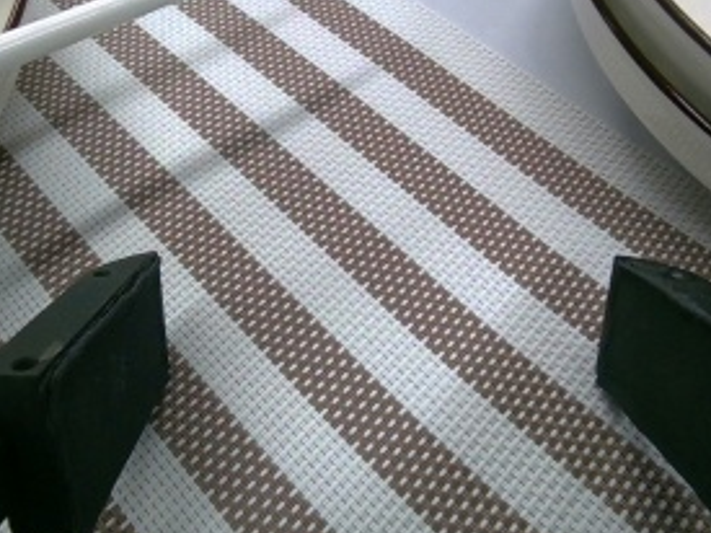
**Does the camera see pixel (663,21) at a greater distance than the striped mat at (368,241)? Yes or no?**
no

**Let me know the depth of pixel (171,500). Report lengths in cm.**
Maybe 8.9 cm.

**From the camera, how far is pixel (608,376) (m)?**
Approximately 0.097 m.

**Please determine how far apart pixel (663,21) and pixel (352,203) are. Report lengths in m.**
Best guess: 0.063 m.

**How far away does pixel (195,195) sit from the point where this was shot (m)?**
Roughly 0.117 m from the viewpoint.

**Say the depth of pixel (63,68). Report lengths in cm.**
That's 13.2 cm.

